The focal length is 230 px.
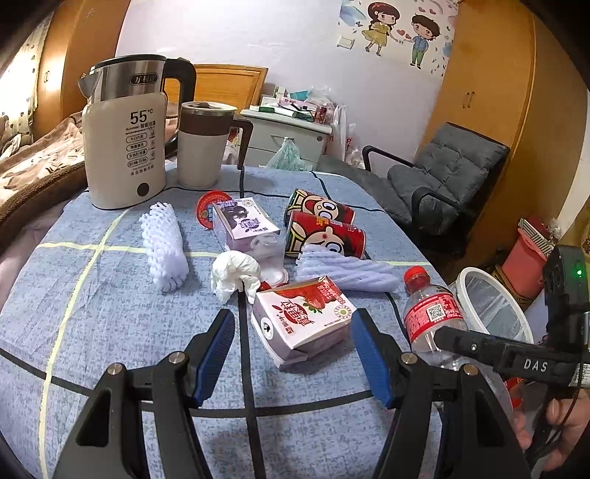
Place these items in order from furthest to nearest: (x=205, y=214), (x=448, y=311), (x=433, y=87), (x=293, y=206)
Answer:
(x=433, y=87)
(x=293, y=206)
(x=205, y=214)
(x=448, y=311)

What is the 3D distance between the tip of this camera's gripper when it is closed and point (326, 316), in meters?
0.042

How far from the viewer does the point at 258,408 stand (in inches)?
4.89

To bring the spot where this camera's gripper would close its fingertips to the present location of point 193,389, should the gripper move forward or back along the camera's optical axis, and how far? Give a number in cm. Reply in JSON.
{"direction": "back", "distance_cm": 6.9}

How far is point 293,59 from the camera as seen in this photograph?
98.9 centimetres

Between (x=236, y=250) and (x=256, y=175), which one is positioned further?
(x=256, y=175)

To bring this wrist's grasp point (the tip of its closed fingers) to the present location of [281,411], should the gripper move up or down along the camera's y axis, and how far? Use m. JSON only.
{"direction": "down", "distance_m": 0.072}

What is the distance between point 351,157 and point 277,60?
769mm

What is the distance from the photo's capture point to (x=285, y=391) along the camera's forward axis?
13.9 centimetres

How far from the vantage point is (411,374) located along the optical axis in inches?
2.52

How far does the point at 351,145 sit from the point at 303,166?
454 millimetres

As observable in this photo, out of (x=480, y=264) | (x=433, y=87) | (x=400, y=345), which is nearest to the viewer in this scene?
(x=400, y=345)

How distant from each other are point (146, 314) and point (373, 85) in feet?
4.910

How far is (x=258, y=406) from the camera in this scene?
0.126 m

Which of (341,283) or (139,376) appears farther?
(341,283)

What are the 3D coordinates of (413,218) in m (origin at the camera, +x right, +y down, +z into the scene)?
(0.355, -0.101, 0.586)

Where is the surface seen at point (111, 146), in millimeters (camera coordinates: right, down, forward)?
(-232, -138, 198)

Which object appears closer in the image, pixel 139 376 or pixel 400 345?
pixel 139 376

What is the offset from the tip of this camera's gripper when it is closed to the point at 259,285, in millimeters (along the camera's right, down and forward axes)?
(-26, -8, 54)

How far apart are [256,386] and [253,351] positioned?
0.029m

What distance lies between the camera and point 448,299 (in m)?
0.174

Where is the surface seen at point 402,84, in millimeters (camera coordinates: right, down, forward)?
(680, -1033, 976)

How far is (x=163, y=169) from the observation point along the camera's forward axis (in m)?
0.304

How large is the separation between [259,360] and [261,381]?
1.7 centimetres

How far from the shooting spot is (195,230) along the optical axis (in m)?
0.253

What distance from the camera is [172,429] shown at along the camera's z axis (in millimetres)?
41

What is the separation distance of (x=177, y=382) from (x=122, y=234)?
23.0 cm
